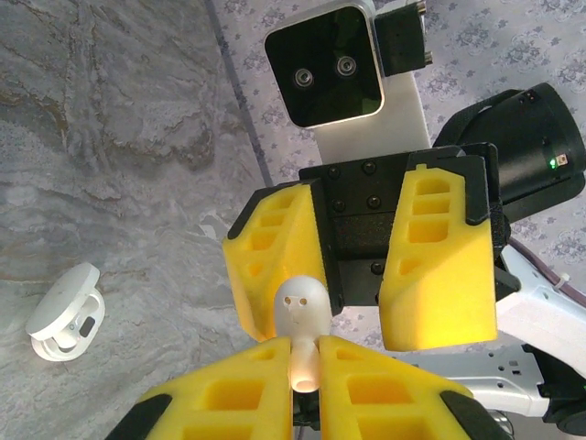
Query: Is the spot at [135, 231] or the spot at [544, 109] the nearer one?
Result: spot at [544, 109]
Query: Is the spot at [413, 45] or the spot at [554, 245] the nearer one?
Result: spot at [413, 45]
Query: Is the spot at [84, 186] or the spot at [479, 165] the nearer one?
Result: spot at [479, 165]
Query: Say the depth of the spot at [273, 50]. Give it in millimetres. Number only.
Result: 142
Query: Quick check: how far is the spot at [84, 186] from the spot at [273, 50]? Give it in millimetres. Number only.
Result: 265
